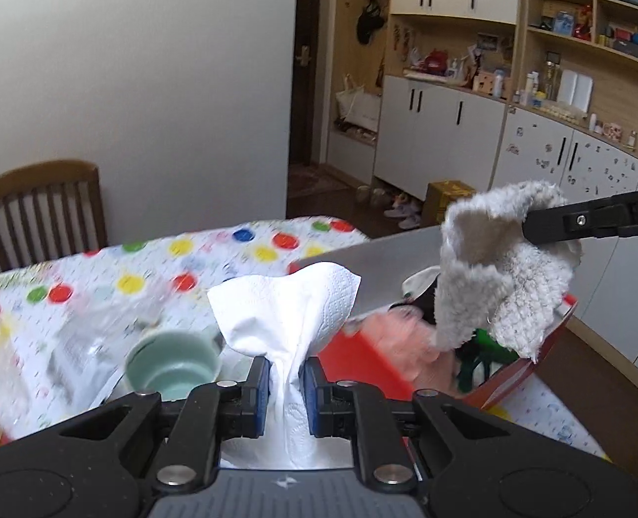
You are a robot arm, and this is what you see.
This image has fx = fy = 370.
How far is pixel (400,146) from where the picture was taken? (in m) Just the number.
2.50
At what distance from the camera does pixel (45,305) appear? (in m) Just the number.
0.42
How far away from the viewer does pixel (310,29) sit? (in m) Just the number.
2.75
